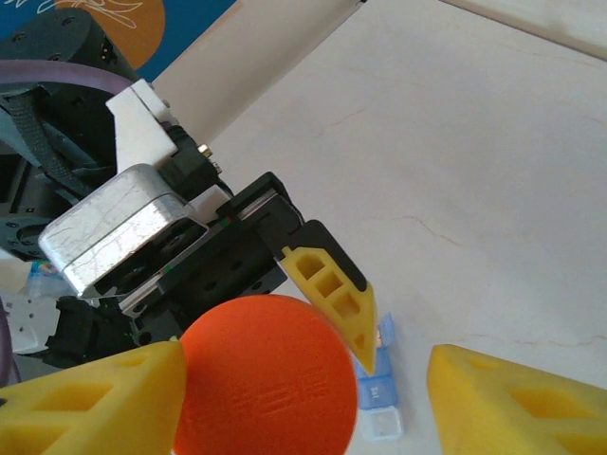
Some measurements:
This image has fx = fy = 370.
is the point at column 303, row 50 more distant from the lens than the point at column 242, row 405
yes
Looking at this photo, what's the depth of the point at column 218, row 354 (centimetres)? No need to be exact.
approx. 10 cm
Which has the lower depth value, the point at column 104, row 209 or the point at column 46, row 179?
the point at column 104, row 209
Looking at this photo, what's the depth of the point at column 294, row 303 (centimetres)? No need to be exact.
approx. 10 cm
What's the as-the-crow-flies distance from the point at column 218, row 354 to the point at column 46, row 179 (centimetres)? No need to be exact.
approx. 17 cm
Please verify whether the lens is less than 9 cm from the point at column 28, row 23.
no
